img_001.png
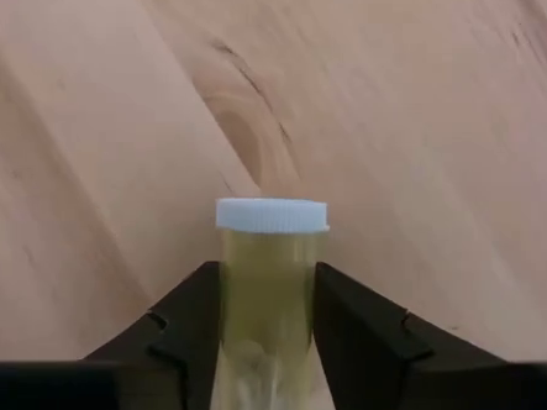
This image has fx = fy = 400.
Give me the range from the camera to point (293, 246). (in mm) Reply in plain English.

In this image, the depth of point (293, 246) is roughly 90 millimeters.

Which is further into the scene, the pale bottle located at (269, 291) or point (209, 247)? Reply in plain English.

As for the pale bottle located at (269, 291) and point (209, 247), the farther away is point (209, 247).

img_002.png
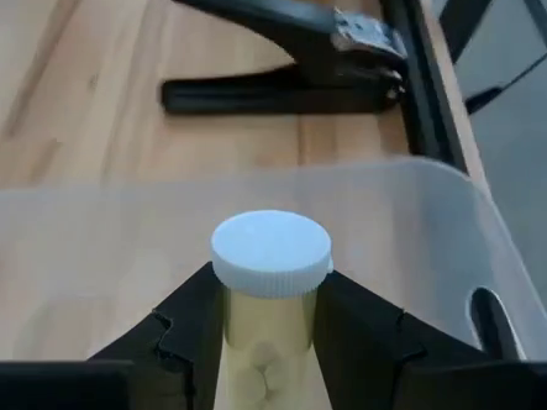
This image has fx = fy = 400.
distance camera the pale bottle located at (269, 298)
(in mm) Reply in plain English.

The camera sees the pale bottle located at (269, 298) at a depth of 79 millimeters.

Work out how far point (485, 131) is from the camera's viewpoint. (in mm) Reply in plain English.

The distance from the camera to point (485, 131) comes out to 1385 millimeters.

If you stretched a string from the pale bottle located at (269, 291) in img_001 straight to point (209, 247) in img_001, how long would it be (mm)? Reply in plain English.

Point (209, 247) in img_001 lies at a distance from the pale bottle located at (269, 291) in img_001 of about 29 millimeters.

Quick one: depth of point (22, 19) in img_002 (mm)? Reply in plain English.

The camera sees point (22, 19) in img_002 at a depth of 283 millimeters.

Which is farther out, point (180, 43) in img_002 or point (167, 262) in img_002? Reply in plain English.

Comparing point (180, 43) in img_002 with point (167, 262) in img_002, the object at greater depth is point (180, 43) in img_002.

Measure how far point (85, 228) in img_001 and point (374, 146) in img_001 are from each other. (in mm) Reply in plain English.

The distance separating point (85, 228) in img_001 and point (374, 146) in img_001 is roughly 84 millimeters.

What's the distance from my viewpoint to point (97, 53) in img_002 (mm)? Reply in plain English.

The photo places point (97, 53) in img_002 at a depth of 269 millimeters.

